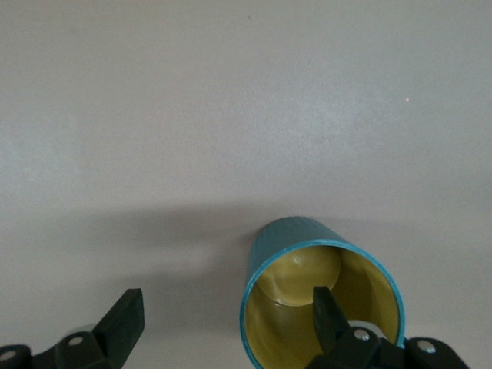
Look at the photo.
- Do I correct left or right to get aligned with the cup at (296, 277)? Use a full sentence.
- Relative to my fingers, the cup at (296, 277) is on my right.
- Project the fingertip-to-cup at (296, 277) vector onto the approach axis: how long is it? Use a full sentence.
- Along the tool axis, the cup at (296, 277) sits beyond the tool tip by 2.6 in.
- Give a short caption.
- Black gripper fingers reach toward a blue cup lying on a plain pale surface.
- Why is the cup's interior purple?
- The cup's interior is yellow, not purple.
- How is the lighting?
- Dim and soft, with blurry shadows
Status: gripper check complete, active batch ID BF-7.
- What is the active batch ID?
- The active batch ID is BF-7.
